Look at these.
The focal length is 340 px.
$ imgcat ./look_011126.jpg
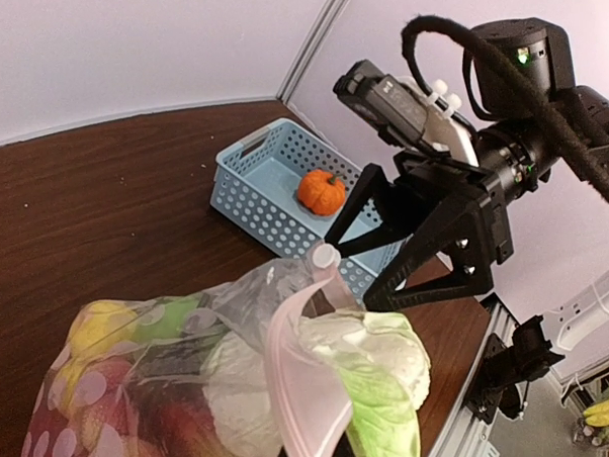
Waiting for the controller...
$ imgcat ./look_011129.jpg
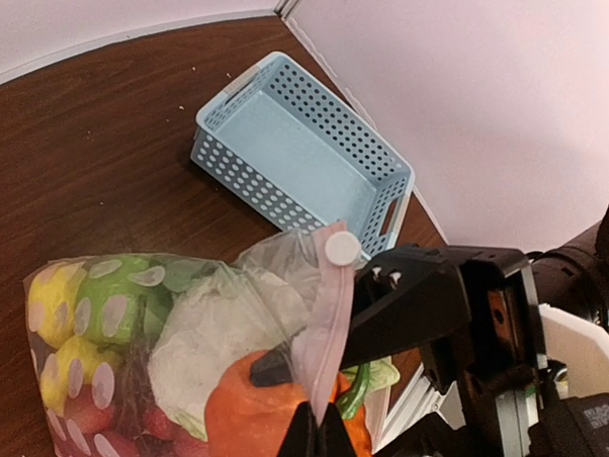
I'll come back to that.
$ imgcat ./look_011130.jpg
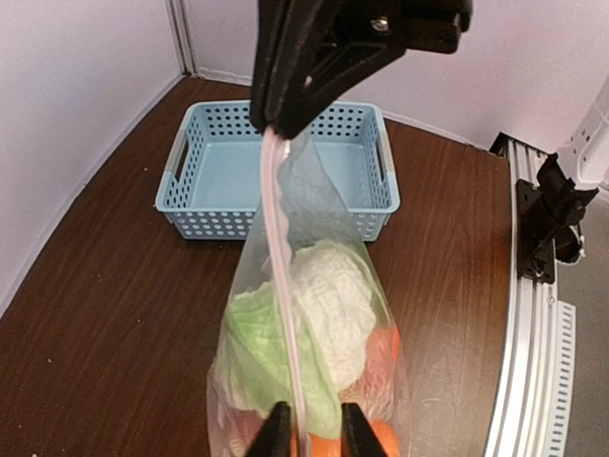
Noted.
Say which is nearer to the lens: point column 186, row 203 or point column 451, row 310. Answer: point column 451, row 310
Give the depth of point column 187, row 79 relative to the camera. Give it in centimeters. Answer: about 67.3 centimetres
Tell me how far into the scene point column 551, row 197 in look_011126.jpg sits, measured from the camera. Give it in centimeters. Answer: about 54.1 centimetres
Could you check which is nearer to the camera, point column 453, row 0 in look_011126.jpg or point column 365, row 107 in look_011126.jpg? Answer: point column 365, row 107 in look_011126.jpg
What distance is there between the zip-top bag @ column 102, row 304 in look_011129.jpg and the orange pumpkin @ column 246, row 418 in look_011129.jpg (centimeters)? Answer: about 16.9 centimetres
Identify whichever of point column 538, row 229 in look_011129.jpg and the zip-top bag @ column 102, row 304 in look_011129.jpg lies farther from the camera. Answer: point column 538, row 229 in look_011129.jpg
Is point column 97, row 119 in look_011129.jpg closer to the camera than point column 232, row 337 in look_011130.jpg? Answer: no
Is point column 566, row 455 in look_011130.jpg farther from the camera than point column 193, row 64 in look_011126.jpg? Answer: no
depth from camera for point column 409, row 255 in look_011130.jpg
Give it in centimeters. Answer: about 44.9 centimetres
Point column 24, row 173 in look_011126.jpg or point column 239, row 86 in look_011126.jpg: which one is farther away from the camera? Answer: point column 239, row 86 in look_011126.jpg
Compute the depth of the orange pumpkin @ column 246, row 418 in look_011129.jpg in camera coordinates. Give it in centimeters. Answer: about 11.0 centimetres
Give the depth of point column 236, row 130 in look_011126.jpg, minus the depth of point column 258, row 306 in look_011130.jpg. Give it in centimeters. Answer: 48.9 centimetres
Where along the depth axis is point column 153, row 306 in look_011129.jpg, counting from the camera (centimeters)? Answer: about 20.7 centimetres
